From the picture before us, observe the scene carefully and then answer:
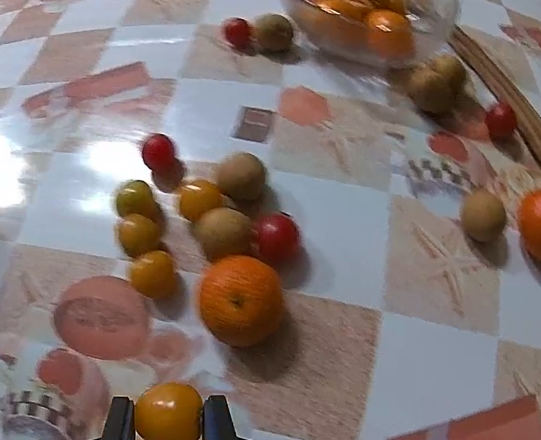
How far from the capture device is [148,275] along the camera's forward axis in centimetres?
17.3

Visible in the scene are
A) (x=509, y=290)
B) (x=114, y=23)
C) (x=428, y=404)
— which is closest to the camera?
(x=428, y=404)

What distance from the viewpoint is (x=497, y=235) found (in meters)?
0.191

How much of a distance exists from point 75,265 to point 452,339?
0.193 m

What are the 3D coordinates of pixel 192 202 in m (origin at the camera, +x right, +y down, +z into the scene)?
(-0.036, -0.009, 0.190)

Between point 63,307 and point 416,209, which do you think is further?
point 416,209

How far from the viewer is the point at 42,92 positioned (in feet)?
0.846

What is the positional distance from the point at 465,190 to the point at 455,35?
0.458ft

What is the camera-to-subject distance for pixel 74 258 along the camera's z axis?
0.642 ft

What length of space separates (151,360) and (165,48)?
0.701ft

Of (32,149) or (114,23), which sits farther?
(114,23)

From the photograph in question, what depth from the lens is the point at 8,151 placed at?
0.765 ft

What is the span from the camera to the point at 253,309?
15.5 centimetres

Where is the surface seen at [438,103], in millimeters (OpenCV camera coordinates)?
(105, -74, 230)

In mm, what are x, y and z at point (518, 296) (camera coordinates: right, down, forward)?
(136, 31, 189)

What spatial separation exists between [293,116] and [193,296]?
12.0cm

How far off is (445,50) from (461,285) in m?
0.184

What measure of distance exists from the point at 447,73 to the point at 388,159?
7.7cm

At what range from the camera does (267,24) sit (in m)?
0.247

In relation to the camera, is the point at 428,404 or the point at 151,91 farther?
the point at 151,91

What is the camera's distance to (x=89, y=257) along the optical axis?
19.6 centimetres

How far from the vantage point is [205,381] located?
0.552 ft

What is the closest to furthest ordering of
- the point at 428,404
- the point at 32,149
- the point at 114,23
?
the point at 428,404, the point at 32,149, the point at 114,23
